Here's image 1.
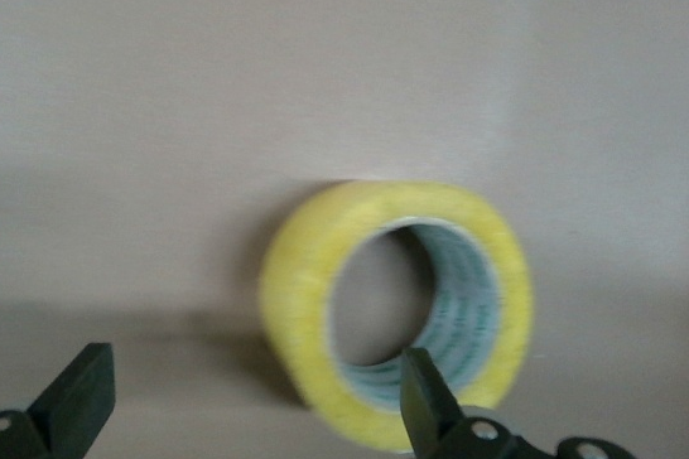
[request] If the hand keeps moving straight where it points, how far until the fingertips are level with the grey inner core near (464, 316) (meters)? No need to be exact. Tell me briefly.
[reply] Roughly 0.06 m.
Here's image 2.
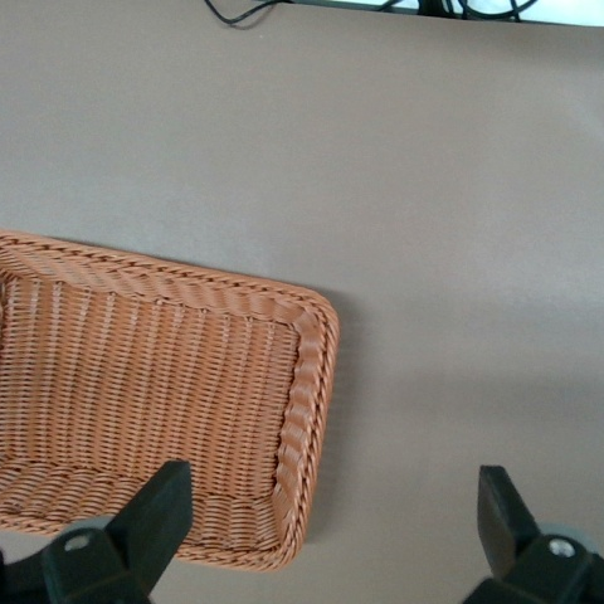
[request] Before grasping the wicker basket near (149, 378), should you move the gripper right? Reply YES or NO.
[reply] NO.
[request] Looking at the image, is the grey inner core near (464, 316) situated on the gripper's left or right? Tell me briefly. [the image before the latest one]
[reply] Right, judging by the image.
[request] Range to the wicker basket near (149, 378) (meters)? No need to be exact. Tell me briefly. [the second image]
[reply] Depth: 0.46 m.
